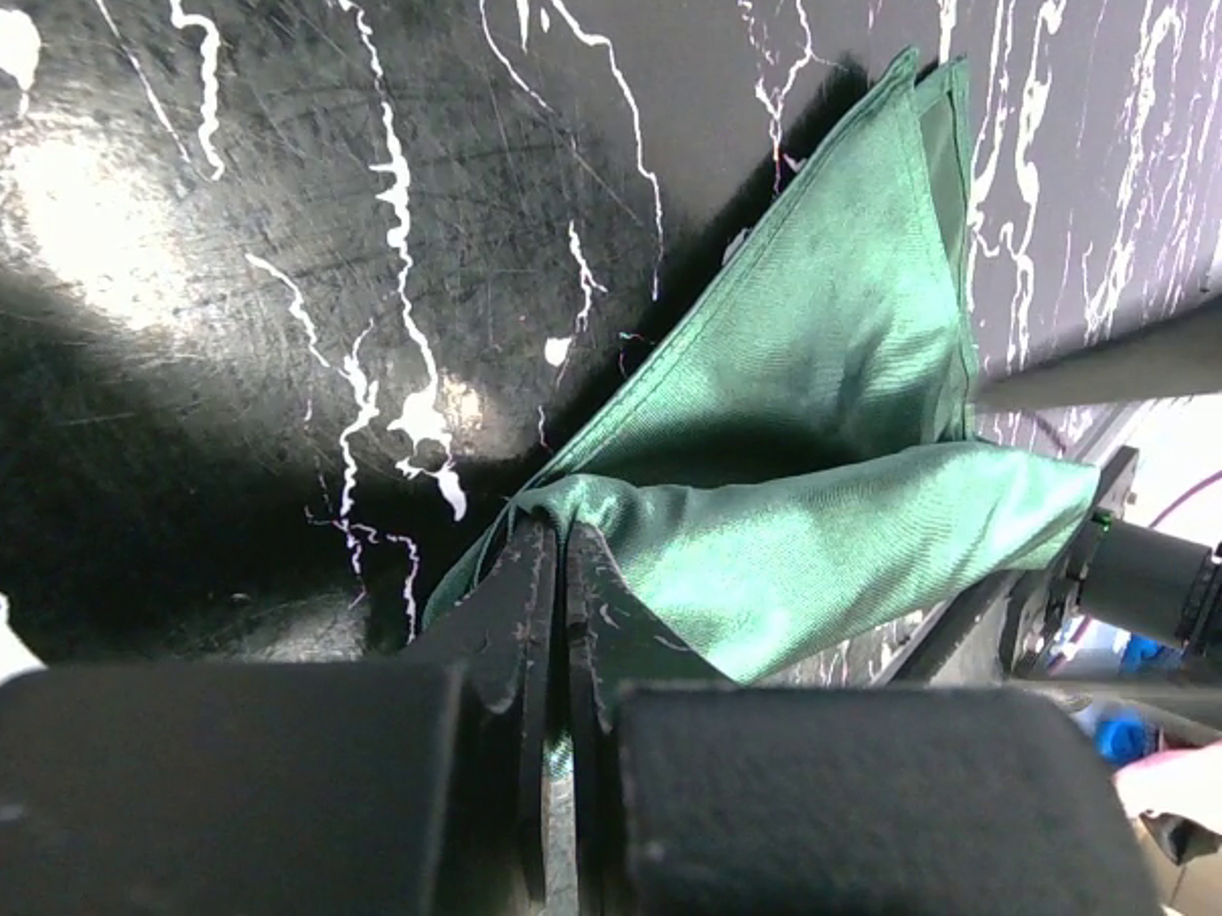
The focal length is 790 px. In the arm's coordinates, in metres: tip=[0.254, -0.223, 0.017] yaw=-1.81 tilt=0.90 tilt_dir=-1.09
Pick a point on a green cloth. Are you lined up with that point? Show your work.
Green cloth: pixel (791, 489)
Spot straight below the gripper: (566, 539)
Gap right in the image ≈ 0.069 m
Gap up in the image ≈ -0.007 m, ignoring height (the point only appears above the landing spot because of the viewpoint)
Image right, in the arm's axes = (cos(yaw), sin(yaw)) = (cos(-1.81), sin(-1.81)) = (-0.237, -0.972)
Image up, in the arm's axes = (-sin(yaw), cos(yaw)) = (0.972, -0.237)
Move = gap right * image right + gap up * image up = 0.069 * (-0.237, -0.972) + (-0.007) * (0.972, -0.237) = (-0.023, -0.065) m
Goal = tip + move = (0.254, -0.223) + (-0.023, -0.065) = (0.231, -0.288) m
Distance to move = sqrt((-0.023)^2 + (-0.065)^2) = 0.069 m
Lined up (within 0.02 m)? 0.069 >= 0.02, so no
